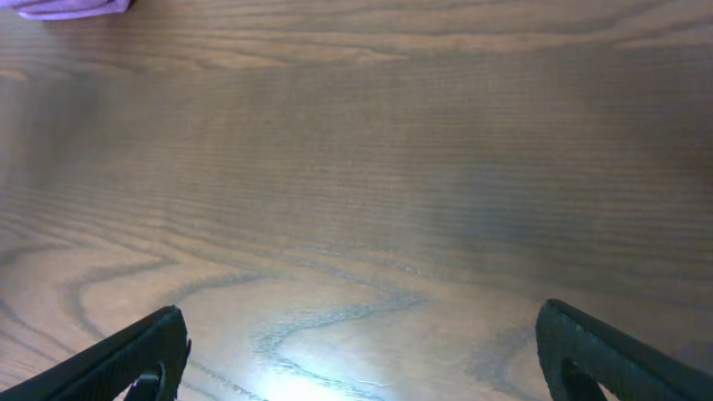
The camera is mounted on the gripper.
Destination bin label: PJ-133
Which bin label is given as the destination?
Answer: PJ-133
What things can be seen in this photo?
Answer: A brown wood-grain surface, part of a purple cloth-like item, and two dark gripper fingers are in view.
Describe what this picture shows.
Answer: A gripper's two dark fingers reach in from the bottom corners over a mostly empty brown wood-grain surface, with a bit of something purple and cloth-like at the top left.
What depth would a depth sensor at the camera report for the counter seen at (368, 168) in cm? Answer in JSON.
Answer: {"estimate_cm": 26.0}
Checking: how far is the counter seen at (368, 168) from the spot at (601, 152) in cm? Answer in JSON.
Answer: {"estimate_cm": 14.7}
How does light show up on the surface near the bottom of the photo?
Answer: A bright, bluish-white glare reflects off the surface near the bottom.
